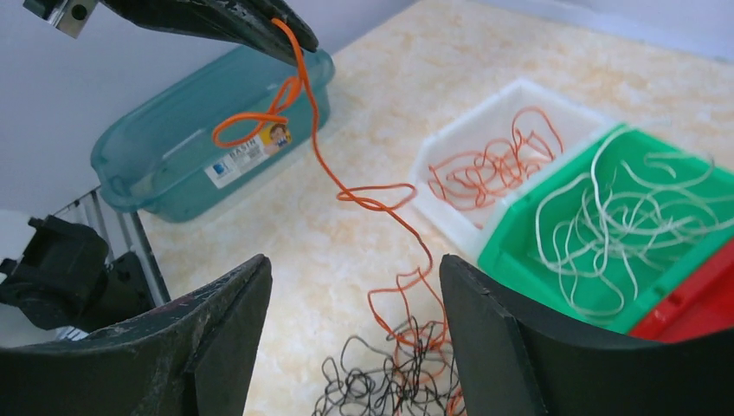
<question>Of the surface at [183, 367] and the surface at [144, 198], is the latter farther from the camera?</question>
<answer>yes</answer>
<question>In this picture, how far from the camera is the surface at [682, 237]? (Unit: m) Roughly is fine.</question>
<answer>0.31</answer>
<question>How far back from the lens is the surface at [84, 152]? (Unit: m) Roughly is fine.</question>
<answer>0.61</answer>
